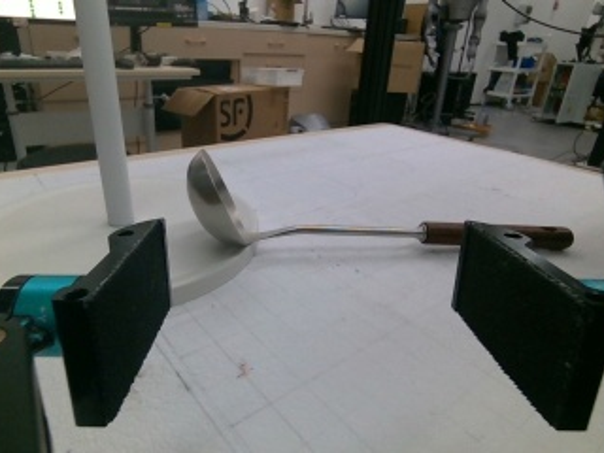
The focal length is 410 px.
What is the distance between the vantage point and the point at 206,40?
265.2 cm

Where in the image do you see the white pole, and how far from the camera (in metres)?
[104,114], 0.264 metres

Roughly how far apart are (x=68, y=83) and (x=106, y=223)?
2.36m

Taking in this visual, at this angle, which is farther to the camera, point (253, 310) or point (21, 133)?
point (21, 133)

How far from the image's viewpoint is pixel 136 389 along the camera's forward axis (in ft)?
0.59

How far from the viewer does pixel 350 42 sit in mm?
3343

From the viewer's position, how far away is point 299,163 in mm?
514

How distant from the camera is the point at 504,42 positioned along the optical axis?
4.72m

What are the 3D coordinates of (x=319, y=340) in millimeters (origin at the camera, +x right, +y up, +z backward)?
(9, -62, -222)

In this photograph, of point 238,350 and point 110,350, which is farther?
point 238,350

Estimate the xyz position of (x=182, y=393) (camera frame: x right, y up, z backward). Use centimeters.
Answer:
(-5.4, -7.5, -18.1)

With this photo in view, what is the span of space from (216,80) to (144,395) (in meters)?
2.88

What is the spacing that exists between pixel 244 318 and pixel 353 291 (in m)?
0.07

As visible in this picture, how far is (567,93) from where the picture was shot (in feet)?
15.01

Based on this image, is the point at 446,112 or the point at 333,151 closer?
the point at 333,151

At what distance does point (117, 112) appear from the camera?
27.2 cm

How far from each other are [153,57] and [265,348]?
175.2 centimetres

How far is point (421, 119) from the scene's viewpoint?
3.80 meters

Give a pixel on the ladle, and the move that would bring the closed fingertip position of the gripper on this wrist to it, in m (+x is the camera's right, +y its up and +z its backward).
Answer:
(227, 202), offset (-0.051, 0.023, -0.152)
